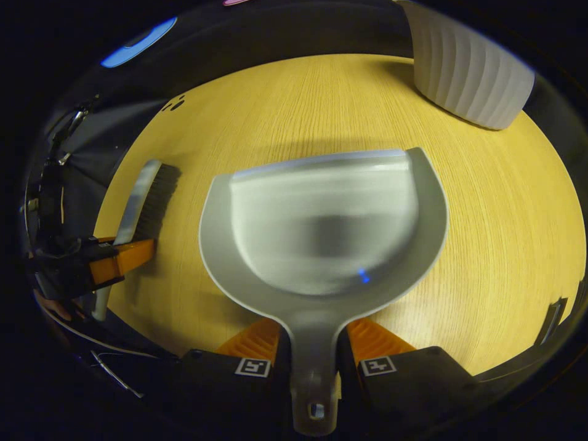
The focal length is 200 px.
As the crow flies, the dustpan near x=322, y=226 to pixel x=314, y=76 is 0.32 metres.
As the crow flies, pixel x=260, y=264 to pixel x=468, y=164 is 0.25 metres.
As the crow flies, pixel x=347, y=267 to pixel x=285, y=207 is 0.08 metres.
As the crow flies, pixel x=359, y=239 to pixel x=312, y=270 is 0.05 metres.
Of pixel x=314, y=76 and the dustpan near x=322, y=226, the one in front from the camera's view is the dustpan near x=322, y=226.
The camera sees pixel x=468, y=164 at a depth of 0.15 metres.
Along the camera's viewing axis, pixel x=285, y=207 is 0.18 metres out.
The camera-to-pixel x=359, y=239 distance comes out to 0.15 metres.
